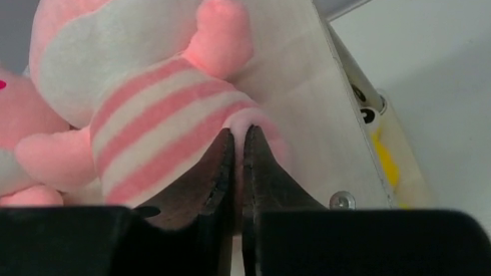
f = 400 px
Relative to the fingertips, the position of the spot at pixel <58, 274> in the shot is lower.
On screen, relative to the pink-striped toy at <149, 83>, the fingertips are lower.
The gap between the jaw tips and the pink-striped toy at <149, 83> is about 0.05 m.
